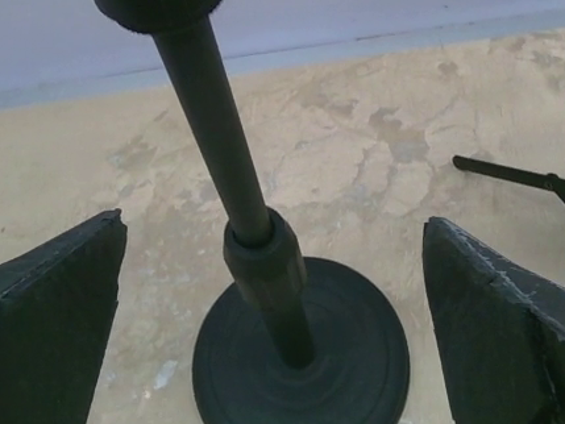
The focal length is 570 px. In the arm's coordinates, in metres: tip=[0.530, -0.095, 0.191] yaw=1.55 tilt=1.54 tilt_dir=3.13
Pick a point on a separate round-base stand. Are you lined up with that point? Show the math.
Separate round-base stand: pixel (328, 404)
Going straight down, the gripper lands at: (273, 229)
Error right in the picture: about 0.003 m
Error up in the picture: about -0.004 m
Picture right, in the arm's axes = (cos(yaw), sin(yaw)) = (cos(1.55), sin(1.55)) = (0.021, 1.000)
Picture up, in the arm's axes = (-sin(yaw), cos(yaw)) = (-1.000, 0.021)
Move = error right * picture right + error up * picture up = 0.003 * (0.021, 1.000) + (-0.004) * (-1.000, 0.021) = (0.004, 0.003) m
Goal = tip + move = (0.530, -0.095) + (0.004, 0.003) = (0.534, -0.092) m
Length of the move = sqrt(0.004^2 + 0.003^2) = 0.005 m
Lined up (within 0.02 m)? 0.005 < 0.02, so yes
